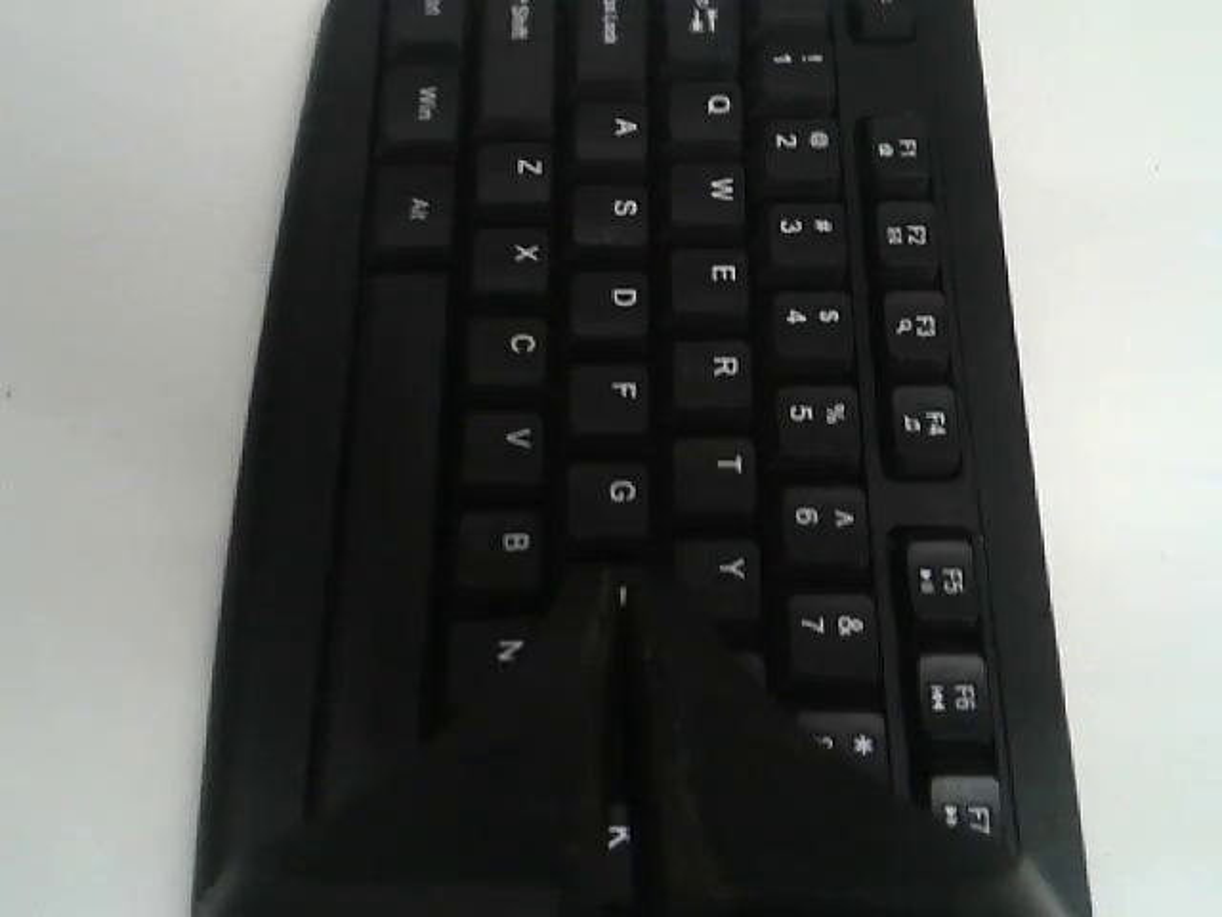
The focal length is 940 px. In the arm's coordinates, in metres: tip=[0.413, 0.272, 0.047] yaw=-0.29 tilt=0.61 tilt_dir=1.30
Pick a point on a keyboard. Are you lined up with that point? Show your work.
Keyboard: pixel (638, 277)
Spot straight below the gripper: (618, 677)
Offset right in the picture ≈ 0.003 m
Offset up in the picture ≈ 0.073 m
Picture right, in the arm's axes = (cos(yaw), sin(yaw)) = (cos(-0.29), sin(-0.29)) = (0.958, -0.286)
Picture up, in the arm's axes = (-sin(yaw), cos(yaw)) = (0.286, 0.958)
Move = offset right * picture right + offset up * picture up = 0.003 * (0.958, -0.286) + 0.073 * (0.286, 0.958) = (0.024, 0.069) m
Target = tip + move = (0.413, 0.272) + (0.024, 0.069) = (0.437, 0.341) m
Length of the move = sqrt(0.024^2 + 0.069^2) = 0.073 m
Lined up (within 0.02 m)? 0.073 >= 0.02, so no
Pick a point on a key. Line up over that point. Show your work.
Key: pixel (506, 71)
Spot straight below the gripper: (618, 677)
Offset right in the picture ≈ -0.024 m
Offset up in the picture ≈ 0.118 m
Picture right, in the arm's axes = (cos(yaw), sin(yaw)) = (cos(-0.29), sin(-0.29)) = (0.958, -0.286)
Picture up, in the arm's axes = (-sin(yaw), cos(yaw)) = (0.286, 0.958)
Move = offset right * picture right + offset up * picture up = -0.024 * (0.958, -0.286) + 0.118 * (0.286, 0.958) = (0.011, 0.120) m
Target = tip + move = (0.413, 0.272) + (0.011, 0.120) = (0.424, 0.392) m
Length of the move = sqrt(0.011^2 + 0.120^2) = 0.121 m
Already lined up (within 0.02 m)? 0.121 >= 0.02, so no
